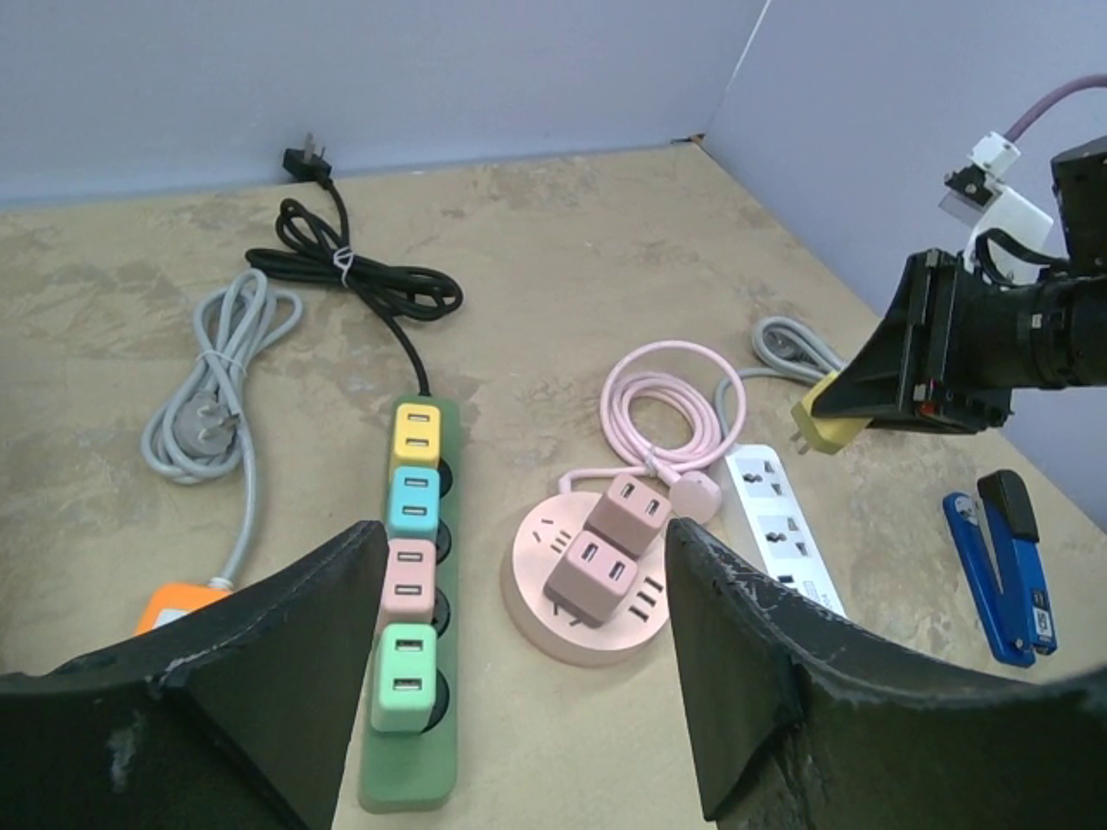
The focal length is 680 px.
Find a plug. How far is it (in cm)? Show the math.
Pixel: (305, 165)
Edge pixels: (296, 149), (328, 186)
Apparent span = sqrt((328 - 296)**2 + (186 - 149)**2) = 49 px
Actual span ~ 4.7 cm
Depth = focal length * actual span / apparent span = 680 * 4.7 / 49 = 65.2 cm
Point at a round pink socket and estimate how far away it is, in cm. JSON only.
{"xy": [571, 640], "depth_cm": 38.5}
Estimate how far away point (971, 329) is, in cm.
37.5
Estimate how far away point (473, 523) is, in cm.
44.7
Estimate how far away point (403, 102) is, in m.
0.649
